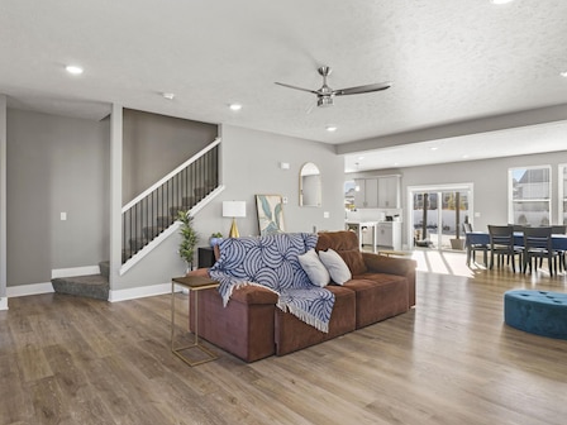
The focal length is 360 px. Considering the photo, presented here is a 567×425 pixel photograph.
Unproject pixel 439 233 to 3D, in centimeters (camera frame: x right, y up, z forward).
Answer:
(515, -70, 1231)

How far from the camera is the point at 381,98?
202 inches

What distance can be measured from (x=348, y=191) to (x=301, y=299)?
1116 cm

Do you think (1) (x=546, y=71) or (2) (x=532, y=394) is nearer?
(2) (x=532, y=394)

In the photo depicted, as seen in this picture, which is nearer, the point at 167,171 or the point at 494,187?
the point at 167,171

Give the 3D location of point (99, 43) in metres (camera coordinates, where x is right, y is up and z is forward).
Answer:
(-1.75, 1.60, 3.34)

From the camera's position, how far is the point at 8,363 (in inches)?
117

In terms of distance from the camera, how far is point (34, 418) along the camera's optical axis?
219 cm

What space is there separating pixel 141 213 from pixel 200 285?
3580mm

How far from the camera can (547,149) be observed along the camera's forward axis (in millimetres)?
9579

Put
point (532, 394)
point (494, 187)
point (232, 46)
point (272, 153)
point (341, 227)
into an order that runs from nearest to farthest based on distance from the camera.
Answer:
point (532, 394) < point (232, 46) < point (272, 153) < point (341, 227) < point (494, 187)

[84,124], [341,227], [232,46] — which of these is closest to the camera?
[232,46]

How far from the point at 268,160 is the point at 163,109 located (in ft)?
7.70

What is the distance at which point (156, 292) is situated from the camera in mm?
5597

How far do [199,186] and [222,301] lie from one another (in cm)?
376

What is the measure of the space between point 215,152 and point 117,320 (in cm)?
349

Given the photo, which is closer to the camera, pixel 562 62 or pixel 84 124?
pixel 562 62

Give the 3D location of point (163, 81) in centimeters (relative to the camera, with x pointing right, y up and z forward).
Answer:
(-149, 161, 439)

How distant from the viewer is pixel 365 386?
2.73 m

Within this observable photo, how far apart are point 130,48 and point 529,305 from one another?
4912mm

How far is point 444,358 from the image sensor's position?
3.28m

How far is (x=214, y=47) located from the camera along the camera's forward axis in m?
3.52

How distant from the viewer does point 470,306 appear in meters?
5.11
